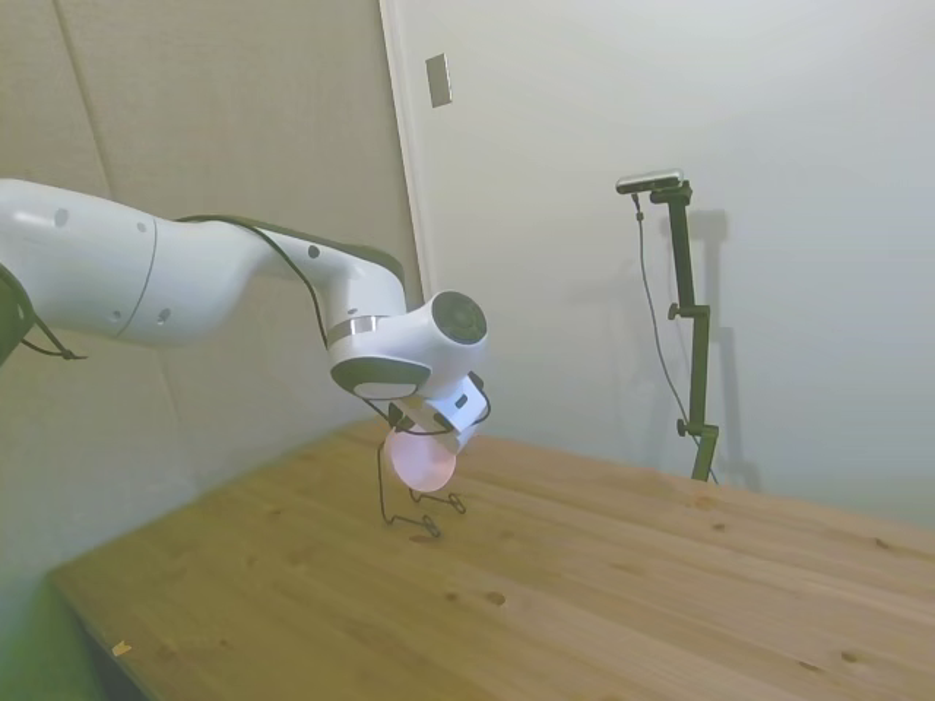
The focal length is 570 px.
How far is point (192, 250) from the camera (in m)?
0.47
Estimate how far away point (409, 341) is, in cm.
61.6
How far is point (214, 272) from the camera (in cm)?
48.2
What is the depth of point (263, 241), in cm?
56.1
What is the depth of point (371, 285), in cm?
64.8
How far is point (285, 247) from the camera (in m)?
0.59
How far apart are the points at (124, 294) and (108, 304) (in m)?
0.01
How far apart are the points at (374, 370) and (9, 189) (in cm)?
33.3
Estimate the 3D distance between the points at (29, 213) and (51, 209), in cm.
1.4
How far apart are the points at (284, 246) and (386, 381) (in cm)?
17.5
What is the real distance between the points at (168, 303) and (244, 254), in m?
0.10
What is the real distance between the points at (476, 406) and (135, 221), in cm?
44.8
